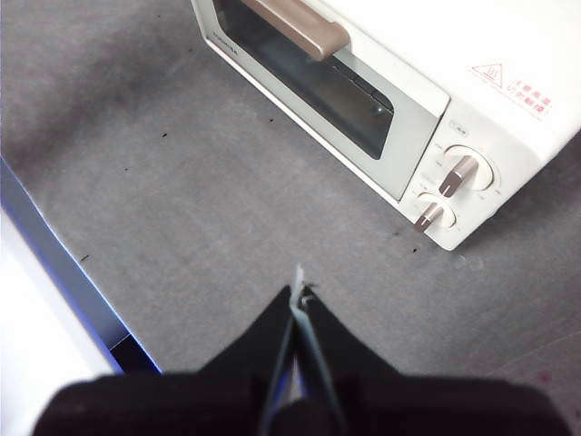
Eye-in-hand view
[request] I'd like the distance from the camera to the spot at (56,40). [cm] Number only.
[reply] 51.9
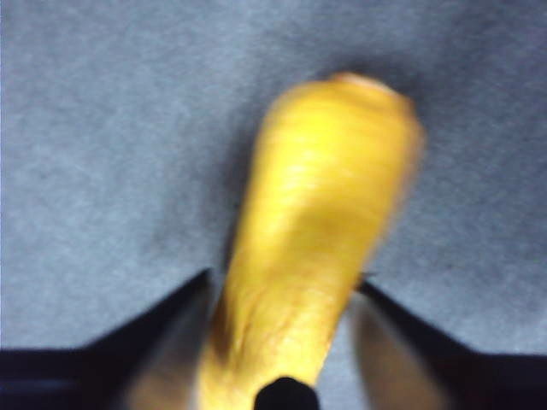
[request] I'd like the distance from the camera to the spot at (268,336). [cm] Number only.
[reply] 10.6
